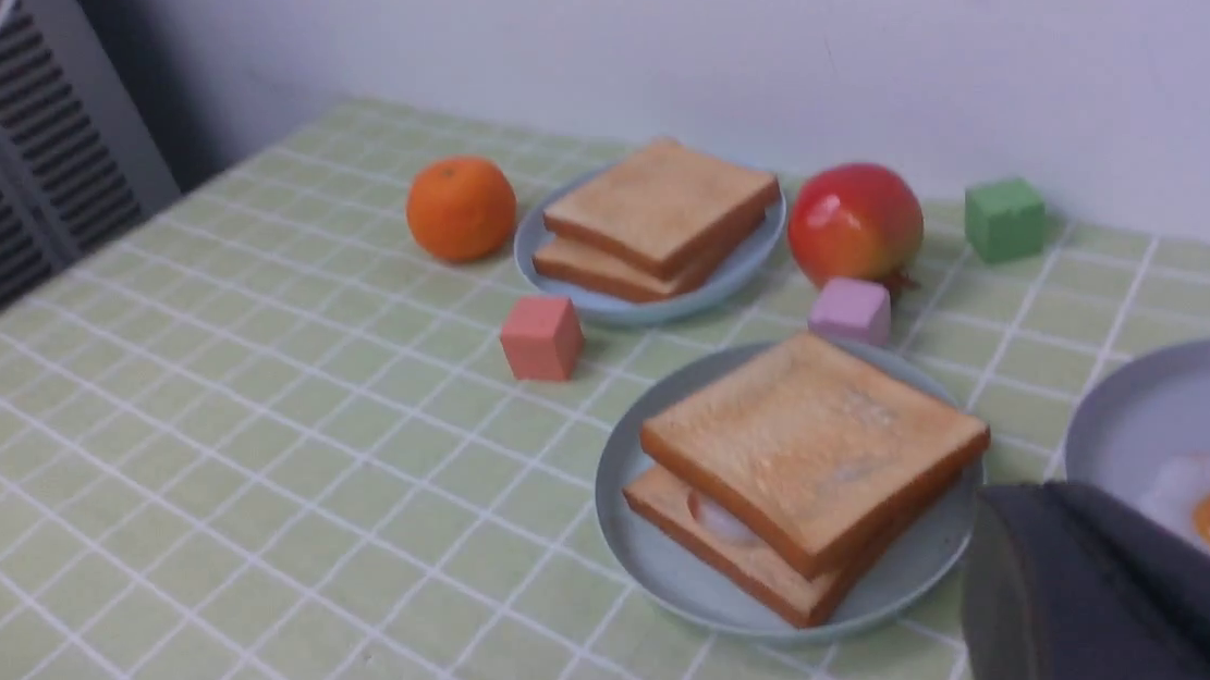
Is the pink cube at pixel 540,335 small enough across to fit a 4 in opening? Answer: yes
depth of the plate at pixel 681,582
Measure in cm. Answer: 45.8 cm
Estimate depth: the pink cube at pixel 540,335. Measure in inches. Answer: 22.6 in
